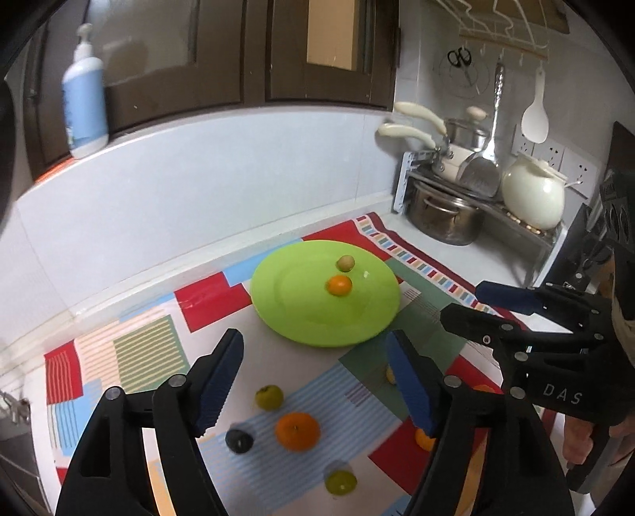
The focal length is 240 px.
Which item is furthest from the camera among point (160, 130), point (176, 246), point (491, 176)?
point (491, 176)

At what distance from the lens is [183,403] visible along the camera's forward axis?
65 millimetres

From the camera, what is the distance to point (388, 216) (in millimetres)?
578

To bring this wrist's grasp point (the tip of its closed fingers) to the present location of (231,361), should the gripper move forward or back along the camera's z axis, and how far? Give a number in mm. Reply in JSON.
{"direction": "back", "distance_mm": 32}

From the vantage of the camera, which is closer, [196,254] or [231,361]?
[231,361]

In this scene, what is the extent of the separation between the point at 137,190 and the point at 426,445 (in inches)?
17.19

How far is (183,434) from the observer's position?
0.05 metres

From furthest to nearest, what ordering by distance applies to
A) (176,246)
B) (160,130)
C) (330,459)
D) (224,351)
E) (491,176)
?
(491,176) > (176,246) > (160,130) > (330,459) > (224,351)

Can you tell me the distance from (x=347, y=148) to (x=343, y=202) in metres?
0.12

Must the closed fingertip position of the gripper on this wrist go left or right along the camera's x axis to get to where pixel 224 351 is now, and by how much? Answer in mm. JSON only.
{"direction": "left", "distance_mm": 38}

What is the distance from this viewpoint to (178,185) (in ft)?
0.90

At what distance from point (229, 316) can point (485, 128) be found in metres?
0.62

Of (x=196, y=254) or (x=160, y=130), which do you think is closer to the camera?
(x=160, y=130)

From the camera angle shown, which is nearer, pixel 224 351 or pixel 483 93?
pixel 224 351

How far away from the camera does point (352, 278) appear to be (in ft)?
1.26

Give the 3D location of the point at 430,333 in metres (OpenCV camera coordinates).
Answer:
(0.164, 0.091, 0.310)

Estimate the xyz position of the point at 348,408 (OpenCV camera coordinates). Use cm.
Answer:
(3.7, 15.0, 23.1)

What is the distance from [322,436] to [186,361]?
18.5cm

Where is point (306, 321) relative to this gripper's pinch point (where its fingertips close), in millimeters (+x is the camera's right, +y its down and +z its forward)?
(-10, 34, 184)

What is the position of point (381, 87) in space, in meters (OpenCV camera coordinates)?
(0.160, -0.433, 0.447)

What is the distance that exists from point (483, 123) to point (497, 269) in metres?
0.34

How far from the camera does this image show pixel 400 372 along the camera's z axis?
0.09 meters

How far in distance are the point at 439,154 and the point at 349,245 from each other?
0.988 feet

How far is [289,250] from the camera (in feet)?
1.36

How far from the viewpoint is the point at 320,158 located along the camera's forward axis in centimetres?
39.6

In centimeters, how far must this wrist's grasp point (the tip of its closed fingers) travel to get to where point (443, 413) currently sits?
8.2

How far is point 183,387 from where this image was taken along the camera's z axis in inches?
2.73
